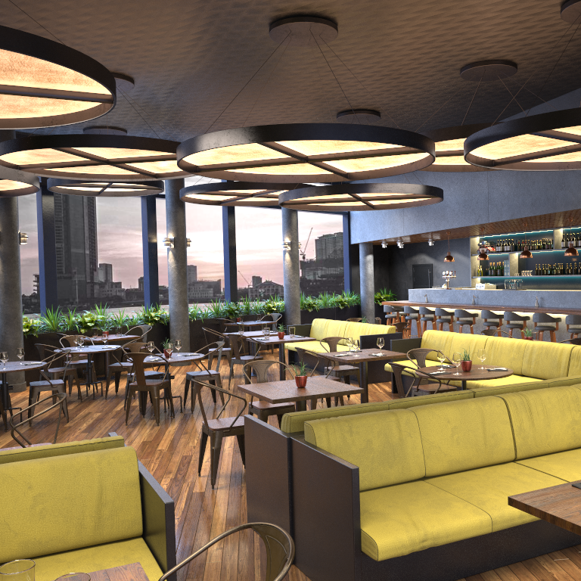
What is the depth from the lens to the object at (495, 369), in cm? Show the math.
Opposite edges: (483, 368), (507, 368)
True size across the line of sight ≈ 24.5 cm
Size in pixels = 507 − 483 = 24 px
Focal length ≈ 670 px
Distance = focal length × true size ÷ size in pixels = 670 × 24.5 ÷ 24 = 684.0 cm
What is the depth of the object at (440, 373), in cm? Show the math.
Opposite edges: (427, 373), (448, 372)
True size across the line of sight ≈ 21.6 cm
Size in pixels = √((448 − 427)² + (373 − 372)²) = 21 px
Distance = focal length × true size ÷ size in pixels = 670 × 21.6 ÷ 21 = 689.1 cm
